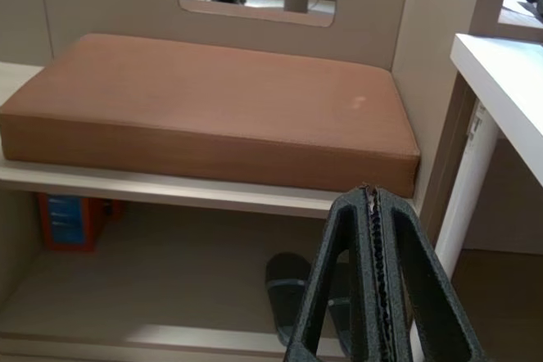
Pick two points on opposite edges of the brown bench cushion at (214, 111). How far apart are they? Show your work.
Actual size: about 64.9 cm
Edges: (14, 92), (411, 131)
Apparent size = sqrt((411 - 14)^2 + (131 - 92)^2) = 399 px
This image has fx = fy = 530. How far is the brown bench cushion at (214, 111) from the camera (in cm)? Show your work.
Depth = focal length * actual size / apparent size = 530 * 64.9 / 399 = 86.2 cm
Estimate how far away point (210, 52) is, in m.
1.094
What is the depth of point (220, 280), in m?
1.163
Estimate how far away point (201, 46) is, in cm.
111.3
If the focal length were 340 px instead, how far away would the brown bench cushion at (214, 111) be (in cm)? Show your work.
Depth = focal length * actual size / apparent size = 340 * 64.9 / 399 = 55.3 cm
